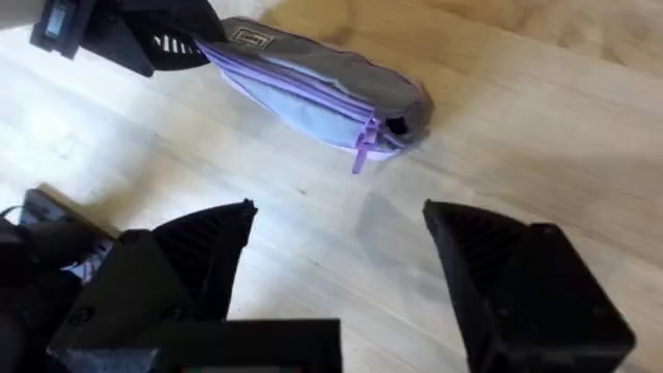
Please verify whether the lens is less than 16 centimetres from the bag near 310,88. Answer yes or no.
no
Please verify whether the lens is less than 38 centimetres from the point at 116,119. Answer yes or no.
no
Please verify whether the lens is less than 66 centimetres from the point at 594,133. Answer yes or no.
yes
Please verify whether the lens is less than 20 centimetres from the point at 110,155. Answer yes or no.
no
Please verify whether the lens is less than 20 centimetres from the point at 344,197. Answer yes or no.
no
